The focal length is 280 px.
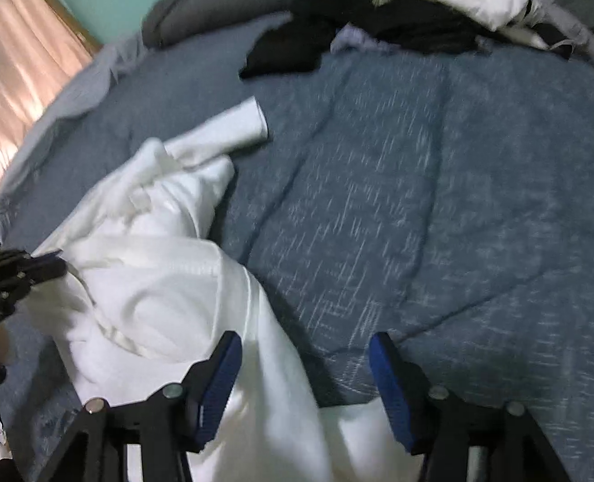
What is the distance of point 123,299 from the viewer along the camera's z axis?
0.488ft

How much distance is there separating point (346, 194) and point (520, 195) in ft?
0.45

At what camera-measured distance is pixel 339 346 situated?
0.15 meters

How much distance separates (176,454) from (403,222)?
0.571 feet

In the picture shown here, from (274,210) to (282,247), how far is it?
34 millimetres

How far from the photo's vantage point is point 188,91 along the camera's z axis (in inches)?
16.43

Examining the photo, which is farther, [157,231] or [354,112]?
[354,112]

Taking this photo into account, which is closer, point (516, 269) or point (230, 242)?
point (516, 269)

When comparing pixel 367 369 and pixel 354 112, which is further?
pixel 354 112

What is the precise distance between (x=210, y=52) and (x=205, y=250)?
0.60m

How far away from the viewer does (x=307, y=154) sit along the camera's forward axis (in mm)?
235

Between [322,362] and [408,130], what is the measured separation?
0.20m

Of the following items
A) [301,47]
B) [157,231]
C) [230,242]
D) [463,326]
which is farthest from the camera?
[301,47]

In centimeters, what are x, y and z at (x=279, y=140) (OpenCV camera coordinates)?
(-1.7, -9.7, 25.5)

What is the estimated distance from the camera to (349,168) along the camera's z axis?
0.699ft

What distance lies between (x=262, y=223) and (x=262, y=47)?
0.35m

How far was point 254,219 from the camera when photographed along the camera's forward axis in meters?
0.21

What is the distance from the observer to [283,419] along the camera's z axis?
98mm

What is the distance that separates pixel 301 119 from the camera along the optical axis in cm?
26.4

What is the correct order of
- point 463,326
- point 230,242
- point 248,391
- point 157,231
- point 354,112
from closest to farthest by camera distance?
point 248,391 < point 463,326 < point 157,231 < point 230,242 < point 354,112

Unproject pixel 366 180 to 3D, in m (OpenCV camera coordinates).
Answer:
(0.051, -0.046, 0.202)

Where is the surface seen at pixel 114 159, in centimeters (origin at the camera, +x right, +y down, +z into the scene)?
(-30.4, -14.4, 38.1)

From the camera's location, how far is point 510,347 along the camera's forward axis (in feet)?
0.38
